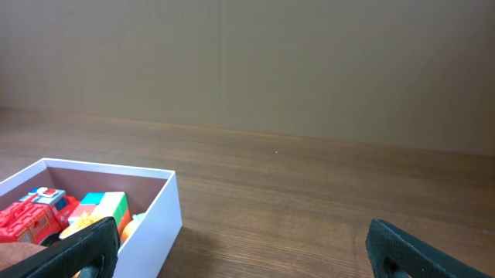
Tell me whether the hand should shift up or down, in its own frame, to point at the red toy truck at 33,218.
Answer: down
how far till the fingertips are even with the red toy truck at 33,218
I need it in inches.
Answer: 5.3 inches
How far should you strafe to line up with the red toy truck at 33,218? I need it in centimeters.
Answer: left 22.9 centimeters
